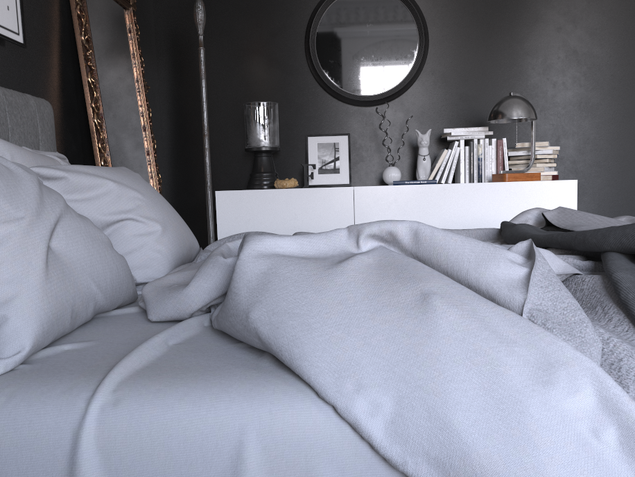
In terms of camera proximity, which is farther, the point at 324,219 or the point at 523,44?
the point at 523,44

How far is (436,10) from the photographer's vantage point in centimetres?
461

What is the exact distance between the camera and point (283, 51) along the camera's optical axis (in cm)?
468

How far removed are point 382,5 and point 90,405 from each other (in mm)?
4209

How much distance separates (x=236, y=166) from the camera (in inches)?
188

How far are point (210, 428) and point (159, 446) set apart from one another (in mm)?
84

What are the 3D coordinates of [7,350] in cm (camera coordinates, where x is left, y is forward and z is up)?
(56, 111, -20)

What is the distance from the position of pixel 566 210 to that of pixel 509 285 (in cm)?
148

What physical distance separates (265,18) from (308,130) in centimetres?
89

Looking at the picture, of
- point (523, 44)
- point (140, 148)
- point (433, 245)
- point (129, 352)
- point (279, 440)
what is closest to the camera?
point (279, 440)

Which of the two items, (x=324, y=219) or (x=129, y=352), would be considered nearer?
(x=129, y=352)

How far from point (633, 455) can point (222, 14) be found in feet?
14.7

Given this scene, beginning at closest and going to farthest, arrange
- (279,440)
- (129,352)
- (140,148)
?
(279,440) < (129,352) < (140,148)

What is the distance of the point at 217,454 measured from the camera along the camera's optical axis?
0.95m

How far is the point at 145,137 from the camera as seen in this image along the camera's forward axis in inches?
160

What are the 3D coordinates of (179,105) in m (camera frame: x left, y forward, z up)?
(1.06, 4.74, 1.01)

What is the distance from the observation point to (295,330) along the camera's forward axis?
3.39 feet

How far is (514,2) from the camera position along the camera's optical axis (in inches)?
180

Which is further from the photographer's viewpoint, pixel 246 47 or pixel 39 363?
pixel 246 47

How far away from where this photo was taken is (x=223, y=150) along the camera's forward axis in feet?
15.6

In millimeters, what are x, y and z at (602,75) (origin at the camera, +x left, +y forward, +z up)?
(-2132, 4601, 1216)

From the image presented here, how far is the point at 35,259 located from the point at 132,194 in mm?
818

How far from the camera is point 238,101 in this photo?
4724 mm
